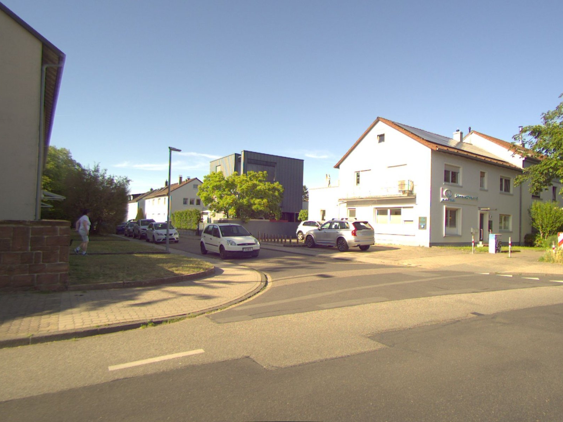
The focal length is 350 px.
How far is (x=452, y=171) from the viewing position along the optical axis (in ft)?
81.8

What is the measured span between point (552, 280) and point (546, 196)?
2861 cm

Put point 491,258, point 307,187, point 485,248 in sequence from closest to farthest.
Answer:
point 491,258, point 485,248, point 307,187

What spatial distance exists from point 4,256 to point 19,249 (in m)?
0.24

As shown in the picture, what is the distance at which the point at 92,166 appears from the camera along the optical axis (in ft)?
82.5

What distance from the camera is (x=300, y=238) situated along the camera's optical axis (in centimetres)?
2473

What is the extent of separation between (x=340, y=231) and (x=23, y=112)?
14952 millimetres

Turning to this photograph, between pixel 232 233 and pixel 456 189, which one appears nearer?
pixel 232 233

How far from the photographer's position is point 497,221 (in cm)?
2752

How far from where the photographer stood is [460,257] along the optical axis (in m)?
15.8

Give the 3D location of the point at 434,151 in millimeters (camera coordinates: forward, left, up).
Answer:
(22444, -9983, 3707)

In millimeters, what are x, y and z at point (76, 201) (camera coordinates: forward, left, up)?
(23831, 13989, 619)

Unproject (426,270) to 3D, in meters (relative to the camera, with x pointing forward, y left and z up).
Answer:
(11.45, -4.81, -1.91)

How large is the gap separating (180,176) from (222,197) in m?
42.2

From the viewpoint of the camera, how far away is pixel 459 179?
2407 centimetres

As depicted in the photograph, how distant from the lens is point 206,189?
3316 cm

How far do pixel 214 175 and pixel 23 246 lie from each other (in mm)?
25554

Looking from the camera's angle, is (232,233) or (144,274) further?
(232,233)

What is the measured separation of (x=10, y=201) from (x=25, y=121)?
2.71m

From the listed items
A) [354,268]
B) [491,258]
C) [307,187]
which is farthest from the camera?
[307,187]

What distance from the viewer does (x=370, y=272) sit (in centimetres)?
1072

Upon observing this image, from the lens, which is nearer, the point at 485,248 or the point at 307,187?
the point at 485,248

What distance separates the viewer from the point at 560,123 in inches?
692
